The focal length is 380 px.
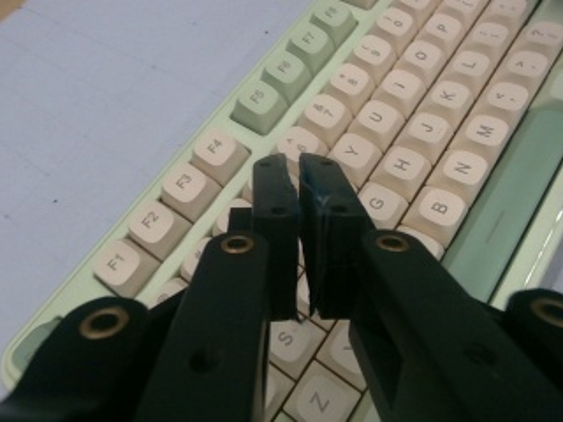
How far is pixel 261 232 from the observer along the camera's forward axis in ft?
0.264

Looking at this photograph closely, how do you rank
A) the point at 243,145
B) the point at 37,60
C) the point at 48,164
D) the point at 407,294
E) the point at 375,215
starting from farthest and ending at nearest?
the point at 37,60
the point at 48,164
the point at 243,145
the point at 375,215
the point at 407,294

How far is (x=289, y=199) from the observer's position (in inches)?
3.41

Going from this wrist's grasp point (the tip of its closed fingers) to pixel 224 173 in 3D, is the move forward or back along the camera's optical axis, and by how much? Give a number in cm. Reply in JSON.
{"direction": "forward", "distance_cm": 4.3}

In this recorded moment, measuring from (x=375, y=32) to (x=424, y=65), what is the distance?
0.028 m

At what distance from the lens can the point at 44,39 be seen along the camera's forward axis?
26.6 centimetres

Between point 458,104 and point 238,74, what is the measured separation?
12.3cm

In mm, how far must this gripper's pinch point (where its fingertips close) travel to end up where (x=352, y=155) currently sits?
50

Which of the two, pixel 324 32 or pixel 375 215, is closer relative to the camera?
pixel 375 215

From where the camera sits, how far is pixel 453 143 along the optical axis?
0.491 ft

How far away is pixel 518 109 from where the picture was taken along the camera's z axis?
146mm

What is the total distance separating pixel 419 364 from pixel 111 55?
0.263 m

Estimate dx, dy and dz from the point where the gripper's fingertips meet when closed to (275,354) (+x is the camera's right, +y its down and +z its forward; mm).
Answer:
(-4, 50, 12)

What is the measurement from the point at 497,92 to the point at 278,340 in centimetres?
12.7

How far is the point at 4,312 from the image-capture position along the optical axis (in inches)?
6.92

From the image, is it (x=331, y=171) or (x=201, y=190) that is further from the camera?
(x=201, y=190)

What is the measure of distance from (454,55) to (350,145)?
0.215ft

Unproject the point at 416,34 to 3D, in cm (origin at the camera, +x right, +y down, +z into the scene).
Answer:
(6.1, -8.0, 17.3)

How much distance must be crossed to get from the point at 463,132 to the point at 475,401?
0.409ft

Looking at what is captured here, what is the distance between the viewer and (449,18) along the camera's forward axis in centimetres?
17.1

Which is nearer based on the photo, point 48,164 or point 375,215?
point 375,215

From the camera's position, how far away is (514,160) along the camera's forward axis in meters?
0.140

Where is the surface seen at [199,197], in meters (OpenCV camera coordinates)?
(-0.031, -0.005, 0.145)

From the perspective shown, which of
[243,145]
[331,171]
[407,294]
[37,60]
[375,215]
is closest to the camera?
[407,294]

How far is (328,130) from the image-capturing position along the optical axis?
0.152 meters

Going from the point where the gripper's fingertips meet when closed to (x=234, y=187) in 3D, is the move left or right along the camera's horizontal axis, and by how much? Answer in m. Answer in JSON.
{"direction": "left", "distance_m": 0.021}

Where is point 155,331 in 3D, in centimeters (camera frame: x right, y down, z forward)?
(-2.1, 2.0, 6.2)
